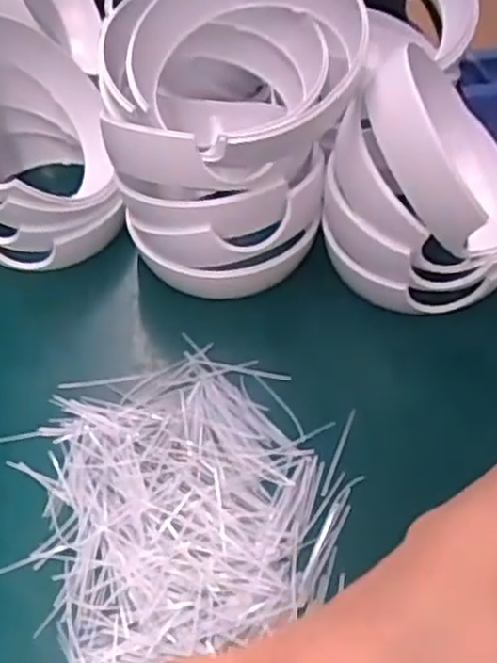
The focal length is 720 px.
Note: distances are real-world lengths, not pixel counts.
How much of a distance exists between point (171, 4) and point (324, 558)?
30.2cm

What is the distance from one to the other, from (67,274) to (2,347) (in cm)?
6.5

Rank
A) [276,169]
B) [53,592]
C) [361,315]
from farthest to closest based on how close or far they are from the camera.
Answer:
[361,315]
[276,169]
[53,592]

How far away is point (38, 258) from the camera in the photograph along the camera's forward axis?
0.45 meters

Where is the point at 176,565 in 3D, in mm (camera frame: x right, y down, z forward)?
(-34, 110, 321)

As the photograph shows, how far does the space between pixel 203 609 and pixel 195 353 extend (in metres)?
0.15

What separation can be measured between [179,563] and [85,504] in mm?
59

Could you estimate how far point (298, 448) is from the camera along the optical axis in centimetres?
36.7

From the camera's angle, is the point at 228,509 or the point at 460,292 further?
the point at 460,292

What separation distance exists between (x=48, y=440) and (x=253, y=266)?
14.9cm

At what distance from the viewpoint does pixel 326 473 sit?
0.36 metres

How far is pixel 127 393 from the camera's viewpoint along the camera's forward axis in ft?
1.29

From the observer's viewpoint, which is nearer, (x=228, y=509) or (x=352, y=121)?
(x=228, y=509)

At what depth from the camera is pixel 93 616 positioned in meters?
0.31

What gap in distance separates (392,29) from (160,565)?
1.321 ft

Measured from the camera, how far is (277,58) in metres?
0.44

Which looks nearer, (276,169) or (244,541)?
(244,541)

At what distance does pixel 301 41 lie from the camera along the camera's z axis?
0.43 m

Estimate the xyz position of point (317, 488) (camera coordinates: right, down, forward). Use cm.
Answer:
(3.4, 7.9, 35.1)

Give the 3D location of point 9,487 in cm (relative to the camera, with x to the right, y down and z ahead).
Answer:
(-12.4, 8.1, 35.8)

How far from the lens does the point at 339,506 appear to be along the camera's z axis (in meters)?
0.35

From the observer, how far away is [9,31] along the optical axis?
45.1 cm

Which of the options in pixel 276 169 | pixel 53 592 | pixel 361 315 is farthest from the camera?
pixel 361 315
